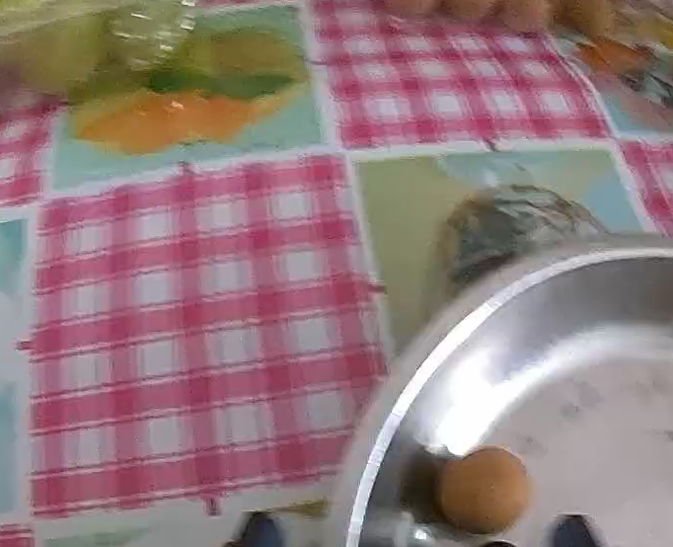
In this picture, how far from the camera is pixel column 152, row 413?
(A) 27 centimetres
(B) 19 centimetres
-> (B) 19 centimetres
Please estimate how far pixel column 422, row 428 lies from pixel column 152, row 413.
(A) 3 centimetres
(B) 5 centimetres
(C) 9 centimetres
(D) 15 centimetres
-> (C) 9 centimetres
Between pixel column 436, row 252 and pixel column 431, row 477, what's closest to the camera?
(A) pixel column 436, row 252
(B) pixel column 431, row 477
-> (B) pixel column 431, row 477
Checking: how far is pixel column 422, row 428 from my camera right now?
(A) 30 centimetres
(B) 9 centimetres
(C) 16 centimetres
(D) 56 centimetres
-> (C) 16 centimetres
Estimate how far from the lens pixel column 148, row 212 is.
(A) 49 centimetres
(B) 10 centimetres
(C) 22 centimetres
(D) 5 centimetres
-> (C) 22 centimetres
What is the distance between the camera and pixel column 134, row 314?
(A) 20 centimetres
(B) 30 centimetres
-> (A) 20 centimetres
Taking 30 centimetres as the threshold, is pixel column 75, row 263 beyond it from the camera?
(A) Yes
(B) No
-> (B) No
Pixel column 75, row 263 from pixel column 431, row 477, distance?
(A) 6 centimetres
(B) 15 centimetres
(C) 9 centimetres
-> (B) 15 centimetres
